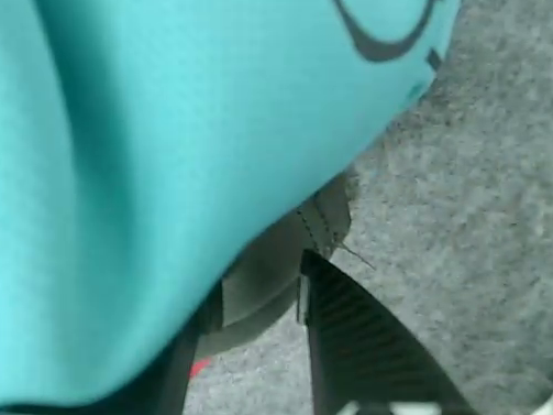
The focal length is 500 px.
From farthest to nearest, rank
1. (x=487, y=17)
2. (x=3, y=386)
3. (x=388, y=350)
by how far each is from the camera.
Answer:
(x=487, y=17)
(x=388, y=350)
(x=3, y=386)

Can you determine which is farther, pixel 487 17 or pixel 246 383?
pixel 246 383

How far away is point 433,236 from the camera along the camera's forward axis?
7.08 inches

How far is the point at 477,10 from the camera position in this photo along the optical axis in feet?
0.464

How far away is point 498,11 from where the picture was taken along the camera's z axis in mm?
142

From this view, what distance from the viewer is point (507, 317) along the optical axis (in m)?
0.204

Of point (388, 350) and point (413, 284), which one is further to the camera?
point (413, 284)

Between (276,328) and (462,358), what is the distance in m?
0.083

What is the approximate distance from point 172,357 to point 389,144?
0.098m

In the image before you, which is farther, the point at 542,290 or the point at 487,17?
the point at 542,290

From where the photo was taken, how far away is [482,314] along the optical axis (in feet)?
0.661

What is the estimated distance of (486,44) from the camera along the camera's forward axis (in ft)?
0.482

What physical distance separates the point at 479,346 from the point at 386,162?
97 millimetres

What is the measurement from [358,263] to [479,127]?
6.0cm

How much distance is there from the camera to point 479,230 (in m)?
0.181

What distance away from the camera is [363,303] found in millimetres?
114

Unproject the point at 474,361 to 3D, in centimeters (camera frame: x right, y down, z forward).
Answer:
(8.1, 6.3, 21.6)

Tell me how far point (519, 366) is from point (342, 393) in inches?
6.46

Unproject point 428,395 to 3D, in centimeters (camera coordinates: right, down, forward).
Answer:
(2.5, 3.1, 8.6)

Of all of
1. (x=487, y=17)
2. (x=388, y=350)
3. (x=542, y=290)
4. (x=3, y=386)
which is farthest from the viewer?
(x=542, y=290)

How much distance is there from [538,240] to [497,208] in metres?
0.023

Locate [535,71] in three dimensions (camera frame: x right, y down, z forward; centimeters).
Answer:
(7.7, -4.1, 15.4)

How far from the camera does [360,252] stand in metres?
0.180
